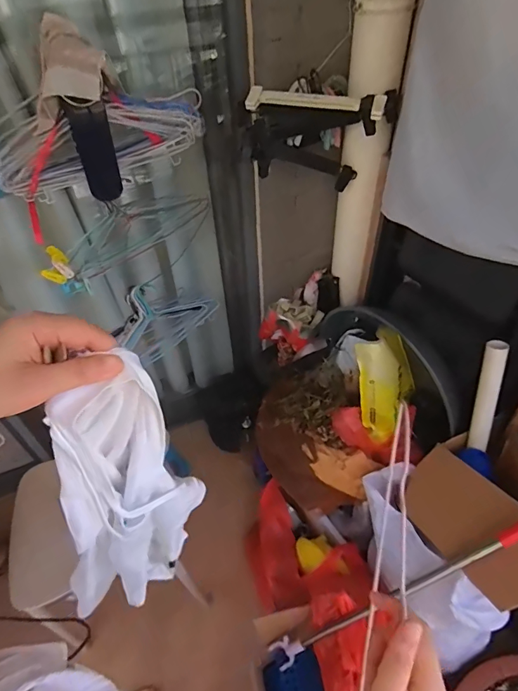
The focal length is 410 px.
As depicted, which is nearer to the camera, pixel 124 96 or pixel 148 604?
pixel 124 96

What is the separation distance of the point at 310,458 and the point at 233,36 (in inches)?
37.43

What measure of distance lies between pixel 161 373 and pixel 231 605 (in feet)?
2.73

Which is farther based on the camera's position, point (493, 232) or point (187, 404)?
point (187, 404)

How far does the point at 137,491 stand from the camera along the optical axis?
1.411 feet

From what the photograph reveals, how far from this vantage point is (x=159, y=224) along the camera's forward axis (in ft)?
3.29

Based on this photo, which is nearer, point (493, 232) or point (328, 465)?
point (493, 232)

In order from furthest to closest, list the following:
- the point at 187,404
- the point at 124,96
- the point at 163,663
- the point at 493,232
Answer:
the point at 187,404, the point at 163,663, the point at 124,96, the point at 493,232

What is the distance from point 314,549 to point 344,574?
0.18 m

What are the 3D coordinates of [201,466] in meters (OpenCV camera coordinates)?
(-0.208, 0.440, 1.507)

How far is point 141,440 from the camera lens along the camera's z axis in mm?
376

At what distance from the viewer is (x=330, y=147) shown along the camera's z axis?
3.034 ft

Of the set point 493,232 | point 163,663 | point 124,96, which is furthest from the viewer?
point 163,663

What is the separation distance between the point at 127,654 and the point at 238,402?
78.4 cm

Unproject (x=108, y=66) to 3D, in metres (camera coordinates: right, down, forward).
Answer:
(-0.258, -0.477, 0.704)

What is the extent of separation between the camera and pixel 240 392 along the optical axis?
58.35 inches

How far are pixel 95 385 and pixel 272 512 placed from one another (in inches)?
37.79

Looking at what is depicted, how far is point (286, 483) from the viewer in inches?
41.78

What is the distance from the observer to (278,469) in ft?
3.48

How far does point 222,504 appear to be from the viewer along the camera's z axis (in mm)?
1422

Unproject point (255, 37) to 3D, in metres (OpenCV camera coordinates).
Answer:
(-0.007, -0.627, 0.840)

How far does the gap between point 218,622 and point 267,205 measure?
1181mm

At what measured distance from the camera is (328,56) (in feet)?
2.72
